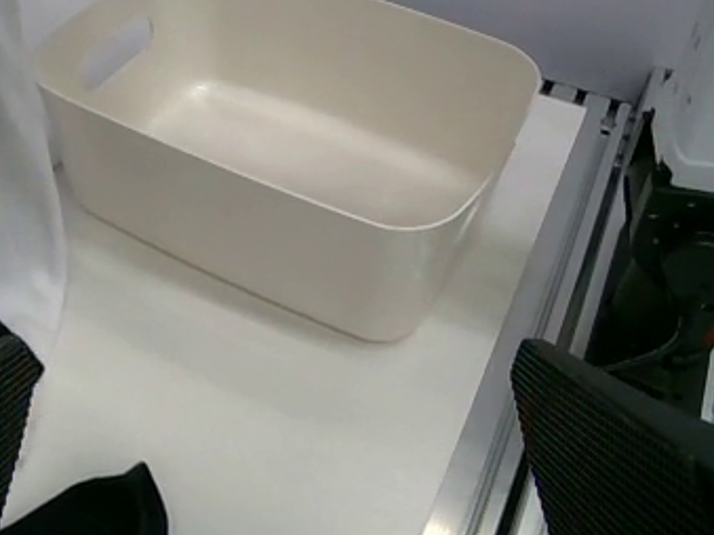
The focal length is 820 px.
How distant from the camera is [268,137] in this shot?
0.64 metres

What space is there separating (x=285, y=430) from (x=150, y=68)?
30.8 centimetres

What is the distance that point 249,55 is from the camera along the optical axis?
25.70 inches

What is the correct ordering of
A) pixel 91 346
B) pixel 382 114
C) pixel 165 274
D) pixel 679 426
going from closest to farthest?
pixel 679 426
pixel 91 346
pixel 165 274
pixel 382 114

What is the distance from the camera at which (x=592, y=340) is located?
53.3 cm

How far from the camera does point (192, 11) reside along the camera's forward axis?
62.5cm

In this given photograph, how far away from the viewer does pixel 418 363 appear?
51.4cm

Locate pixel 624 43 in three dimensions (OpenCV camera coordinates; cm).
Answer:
(23.4, -19.8, 74.3)

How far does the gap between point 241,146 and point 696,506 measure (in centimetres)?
57.0

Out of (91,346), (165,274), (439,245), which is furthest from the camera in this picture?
(165,274)

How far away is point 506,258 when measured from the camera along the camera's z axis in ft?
1.91

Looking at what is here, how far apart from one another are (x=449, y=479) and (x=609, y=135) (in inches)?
14.09

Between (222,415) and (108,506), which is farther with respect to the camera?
(222,415)

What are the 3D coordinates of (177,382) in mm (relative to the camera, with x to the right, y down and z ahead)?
(-108, 69, 486)

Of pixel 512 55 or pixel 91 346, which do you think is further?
pixel 512 55

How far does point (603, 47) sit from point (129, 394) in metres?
0.53

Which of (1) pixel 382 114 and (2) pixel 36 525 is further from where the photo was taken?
(1) pixel 382 114

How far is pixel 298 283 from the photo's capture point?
1.627 feet

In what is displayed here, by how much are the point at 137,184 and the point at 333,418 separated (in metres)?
0.19

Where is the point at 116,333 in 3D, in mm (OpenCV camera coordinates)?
(-151, 42, 505)

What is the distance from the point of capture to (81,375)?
48.1cm

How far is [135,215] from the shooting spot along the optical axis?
0.53 metres

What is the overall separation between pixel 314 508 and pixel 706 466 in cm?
37.2
